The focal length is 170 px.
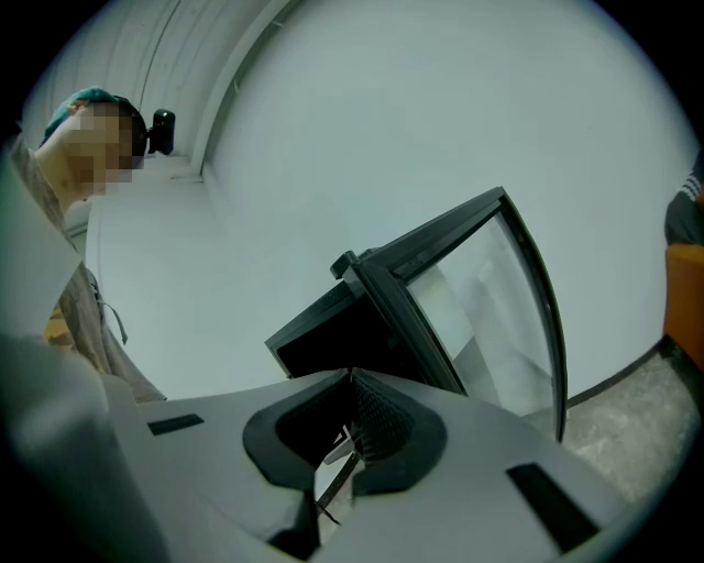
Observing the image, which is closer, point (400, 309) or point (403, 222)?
point (400, 309)

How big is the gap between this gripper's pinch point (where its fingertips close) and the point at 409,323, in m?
0.058

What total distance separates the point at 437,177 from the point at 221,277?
121.4 cm

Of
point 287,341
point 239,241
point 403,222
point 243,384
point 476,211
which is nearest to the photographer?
point 476,211

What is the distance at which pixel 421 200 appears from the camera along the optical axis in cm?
46.9

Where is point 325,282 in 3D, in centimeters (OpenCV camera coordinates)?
(-11.3, -0.4, 68.6)

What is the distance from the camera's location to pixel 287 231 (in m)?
0.723

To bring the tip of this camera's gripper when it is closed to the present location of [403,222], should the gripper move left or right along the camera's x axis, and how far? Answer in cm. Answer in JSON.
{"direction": "right", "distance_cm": 17.3}

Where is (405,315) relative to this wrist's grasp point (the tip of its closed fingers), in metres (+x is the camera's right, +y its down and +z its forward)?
(0.048, -0.028, 0.017)

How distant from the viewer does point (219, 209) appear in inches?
38.35

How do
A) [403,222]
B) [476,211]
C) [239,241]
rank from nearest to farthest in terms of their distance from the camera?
1. [476,211]
2. [403,222]
3. [239,241]

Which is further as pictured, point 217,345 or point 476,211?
point 217,345

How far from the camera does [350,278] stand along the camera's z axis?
149mm

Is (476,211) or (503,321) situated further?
(503,321)

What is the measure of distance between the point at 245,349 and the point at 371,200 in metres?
0.941

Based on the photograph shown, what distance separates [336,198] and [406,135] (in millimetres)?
336

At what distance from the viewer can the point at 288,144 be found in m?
0.638

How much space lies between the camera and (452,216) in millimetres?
176

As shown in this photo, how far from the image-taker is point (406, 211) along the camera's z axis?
499 millimetres

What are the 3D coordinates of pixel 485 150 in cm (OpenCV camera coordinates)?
(40.3, -40.3, 33.9)

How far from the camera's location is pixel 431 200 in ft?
1.495

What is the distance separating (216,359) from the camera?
2.178 feet

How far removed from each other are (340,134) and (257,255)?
2.362 ft

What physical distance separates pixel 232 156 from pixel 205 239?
1.994ft

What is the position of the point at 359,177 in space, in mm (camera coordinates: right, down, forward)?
(25, -381, 540)

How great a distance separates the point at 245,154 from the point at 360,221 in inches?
36.36

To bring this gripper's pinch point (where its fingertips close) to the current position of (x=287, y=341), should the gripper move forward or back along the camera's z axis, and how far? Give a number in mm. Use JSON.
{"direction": "forward", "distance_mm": 230}
